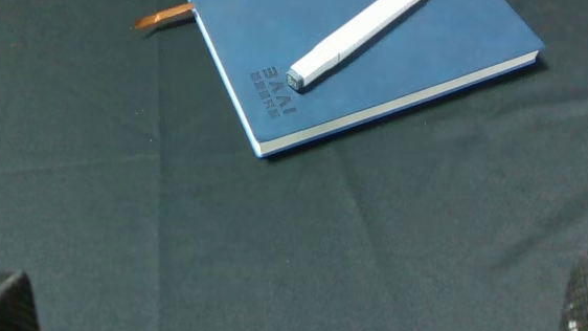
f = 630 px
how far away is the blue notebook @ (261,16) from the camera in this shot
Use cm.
44.5
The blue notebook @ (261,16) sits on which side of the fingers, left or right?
left
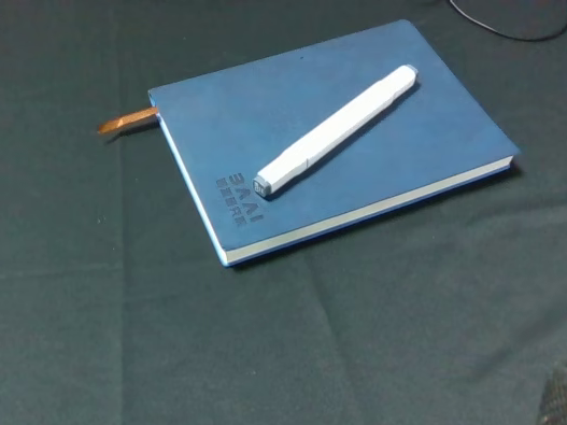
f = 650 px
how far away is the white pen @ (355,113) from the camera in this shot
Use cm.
43.2
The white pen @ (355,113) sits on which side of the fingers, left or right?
right
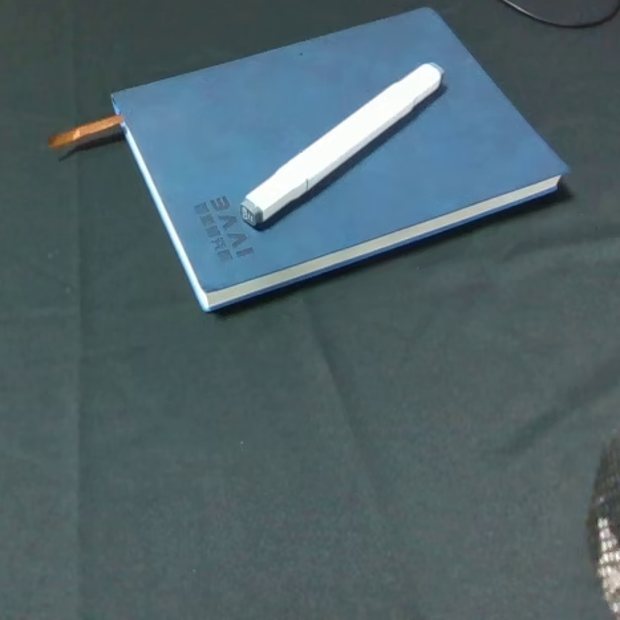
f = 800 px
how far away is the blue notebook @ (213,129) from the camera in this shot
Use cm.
44.6
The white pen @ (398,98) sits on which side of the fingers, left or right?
right
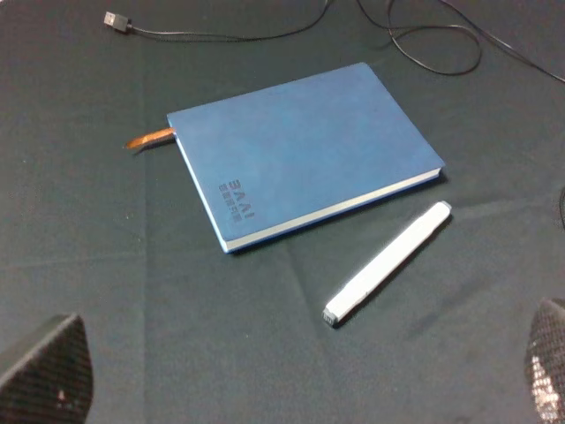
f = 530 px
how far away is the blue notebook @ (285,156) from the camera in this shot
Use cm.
46.6
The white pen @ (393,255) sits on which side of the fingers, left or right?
right
